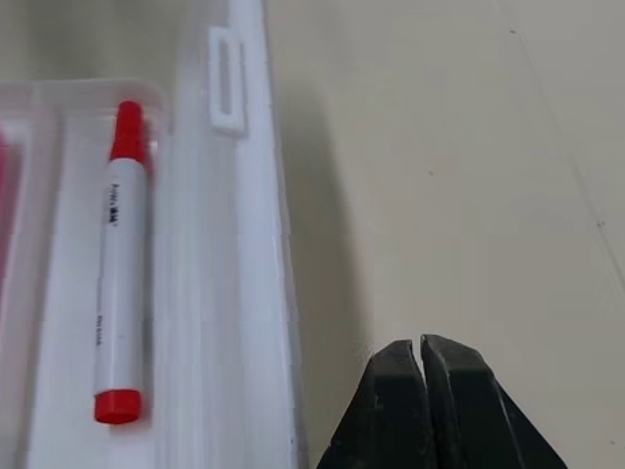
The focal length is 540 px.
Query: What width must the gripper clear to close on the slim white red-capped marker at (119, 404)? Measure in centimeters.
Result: Something like 1.4 centimeters.
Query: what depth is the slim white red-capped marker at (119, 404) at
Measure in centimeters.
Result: Looks like 15.5 centimeters.
